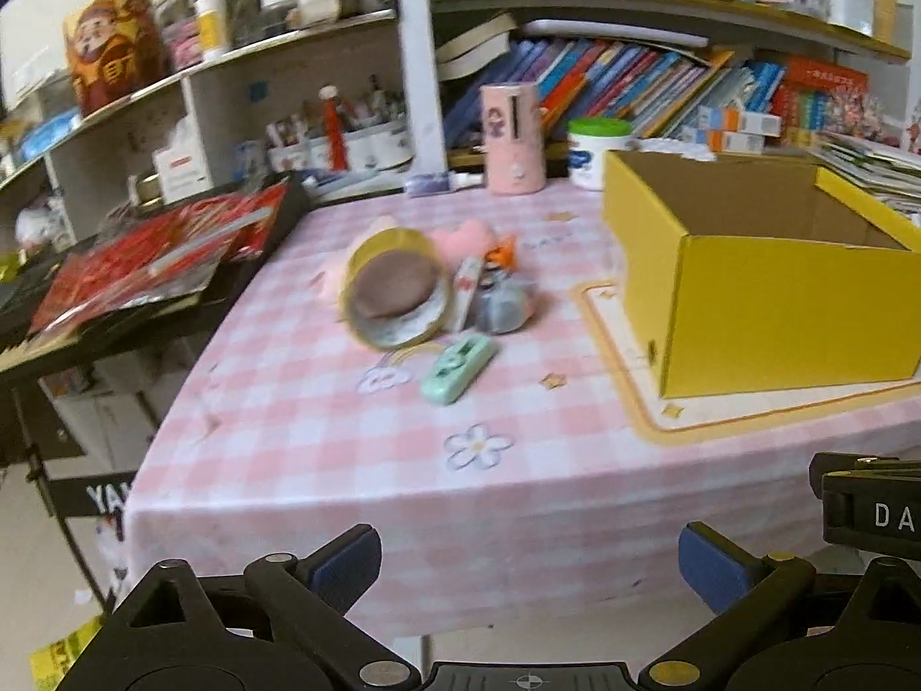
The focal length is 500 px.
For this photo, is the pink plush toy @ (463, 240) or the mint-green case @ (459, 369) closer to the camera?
mint-green case
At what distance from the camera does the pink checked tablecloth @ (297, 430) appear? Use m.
0.324
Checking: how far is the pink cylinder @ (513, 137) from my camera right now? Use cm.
61.0
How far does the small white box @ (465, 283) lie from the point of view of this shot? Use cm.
36.9
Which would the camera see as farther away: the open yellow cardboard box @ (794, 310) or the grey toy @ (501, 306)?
grey toy
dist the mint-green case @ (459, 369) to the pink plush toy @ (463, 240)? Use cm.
15.1
